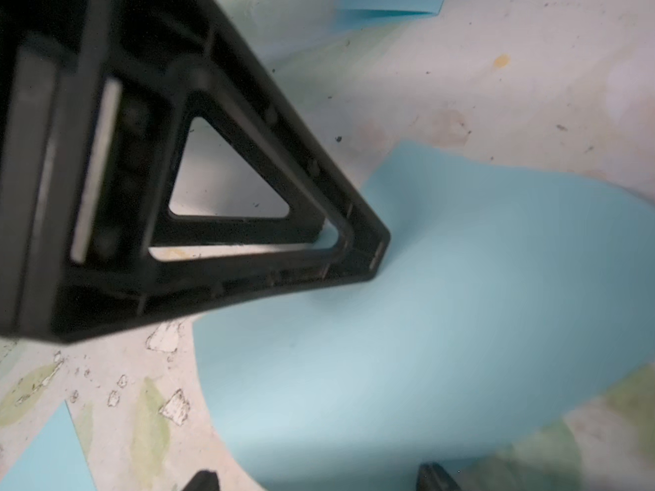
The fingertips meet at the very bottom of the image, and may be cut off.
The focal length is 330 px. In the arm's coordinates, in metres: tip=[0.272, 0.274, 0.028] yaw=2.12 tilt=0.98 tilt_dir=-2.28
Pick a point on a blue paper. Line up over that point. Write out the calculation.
Blue paper: pixel (372, 3)
Where the gripper would land: (333, 479)
Error right in the picture ≈ 0.032 m
Error up in the picture ≈ 0.209 m
Picture right, in the arm's axes = (cos(yaw), sin(yaw)) = (cos(2.12), sin(2.12)) = (-0.522, 0.853)
Picture up, in the arm's axes = (-sin(yaw), cos(yaw)) = (-0.853, -0.522)
Move = error right * picture right + error up * picture up = 0.032 * (-0.522, 0.853) + 0.209 * (-0.853, -0.522) = (-0.195, -0.082) m
Goal = tip + move = (0.272, 0.274) + (-0.195, -0.082) = (0.077, 0.192) m
Distance to move = sqrt((-0.195)^2 + (-0.082)^2) = 0.212 m
Lined up to begin with (within 0.02 m)? 0.212 >= 0.02, so no
